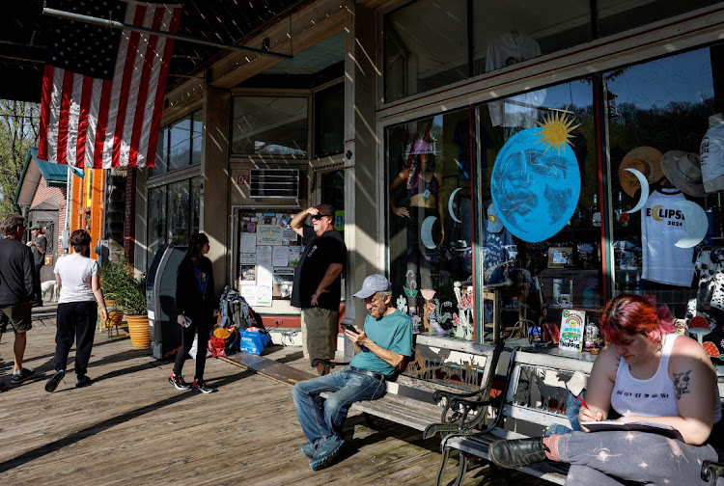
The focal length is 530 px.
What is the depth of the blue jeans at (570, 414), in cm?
303.9
